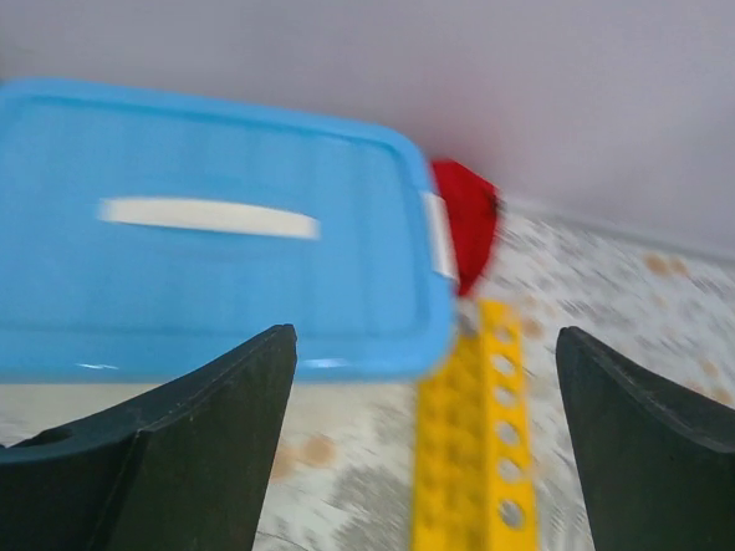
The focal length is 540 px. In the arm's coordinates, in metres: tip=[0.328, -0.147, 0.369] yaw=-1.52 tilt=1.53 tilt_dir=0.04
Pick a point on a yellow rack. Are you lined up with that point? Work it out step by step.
Yellow rack: pixel (460, 473)
Going straight down, the gripper lands at: (330, 500)
Gap right in the image: about 0.136 m
Gap up in the image: about 0.075 m
Image right, in the arm's axes = (cos(yaw), sin(yaw)) = (cos(-1.52), sin(-1.52)) = (0.051, -0.999)
Image up, in the arm's axes = (-sin(yaw), cos(yaw)) = (0.999, 0.051)
Move = gap right * image right + gap up * image up = 0.136 * (0.051, -0.999) + 0.075 * (0.999, 0.051) = (0.082, -0.132) m
Goal = tip + move = (0.328, -0.147) + (0.082, -0.132) = (0.410, -0.279) m
Distance to move = sqrt(0.082^2 + (-0.132)^2) = 0.155 m
Lined up (within 0.02 m)? 0.155 >= 0.02, so no
